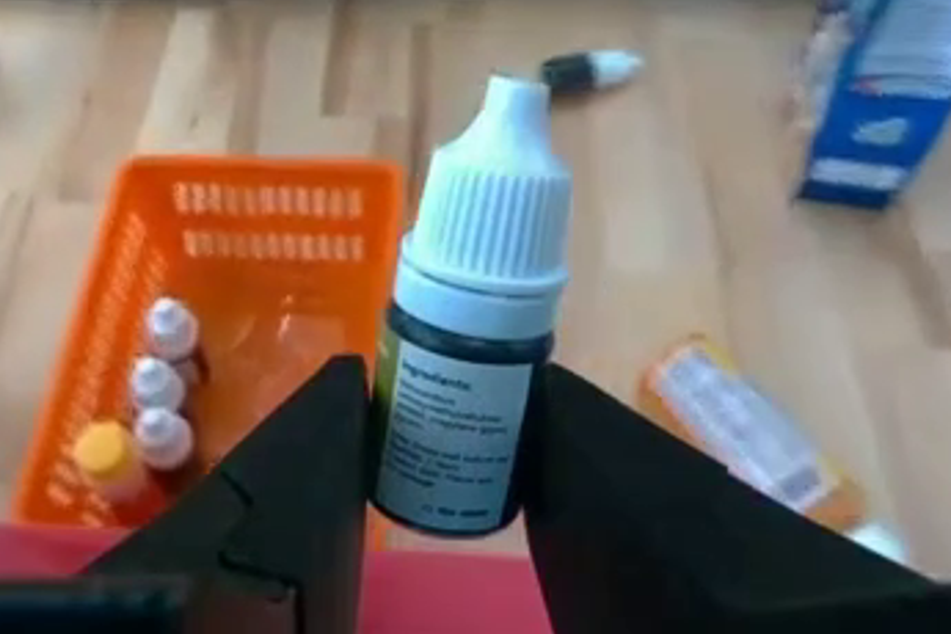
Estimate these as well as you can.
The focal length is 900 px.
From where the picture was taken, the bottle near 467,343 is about 8.9 cm away.
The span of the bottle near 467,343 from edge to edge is 1.6 cm.
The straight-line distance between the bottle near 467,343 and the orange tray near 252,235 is 28.8 cm.
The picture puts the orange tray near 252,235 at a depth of 37.1 cm.
